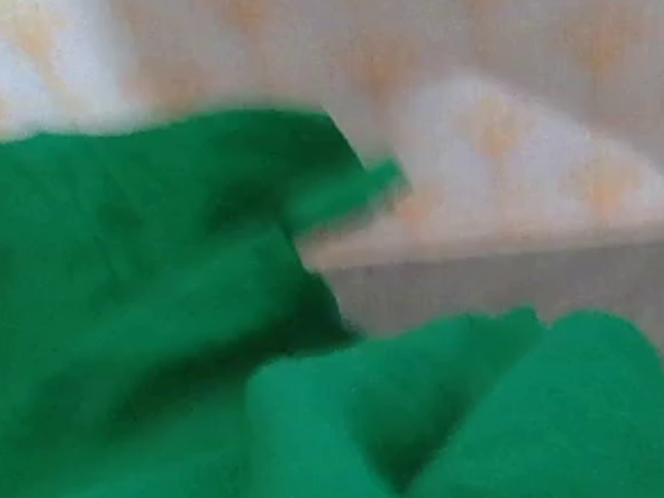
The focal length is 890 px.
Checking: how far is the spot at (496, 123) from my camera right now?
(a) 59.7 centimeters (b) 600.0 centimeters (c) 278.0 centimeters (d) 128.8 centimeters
a

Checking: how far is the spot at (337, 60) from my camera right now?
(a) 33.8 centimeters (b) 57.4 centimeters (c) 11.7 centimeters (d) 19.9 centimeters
b

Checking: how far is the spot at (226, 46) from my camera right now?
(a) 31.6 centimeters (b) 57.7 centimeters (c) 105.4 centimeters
b

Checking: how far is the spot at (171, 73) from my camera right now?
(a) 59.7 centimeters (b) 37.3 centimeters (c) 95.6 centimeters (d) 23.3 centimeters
a

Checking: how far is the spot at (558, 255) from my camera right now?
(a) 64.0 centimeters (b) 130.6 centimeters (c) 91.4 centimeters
a

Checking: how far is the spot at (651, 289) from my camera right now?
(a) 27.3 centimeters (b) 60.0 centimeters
b

